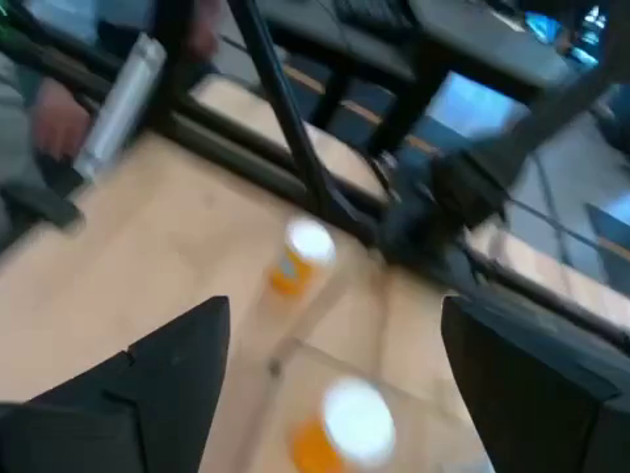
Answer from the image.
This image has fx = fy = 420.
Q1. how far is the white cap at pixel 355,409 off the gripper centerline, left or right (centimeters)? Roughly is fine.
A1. 2 to the right

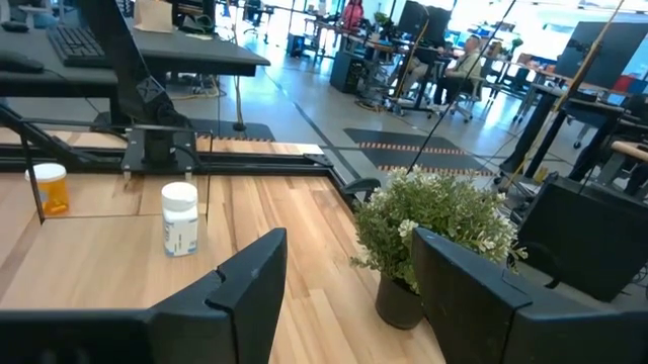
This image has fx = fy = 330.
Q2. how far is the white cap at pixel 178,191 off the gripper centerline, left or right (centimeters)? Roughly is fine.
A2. 19 to the left

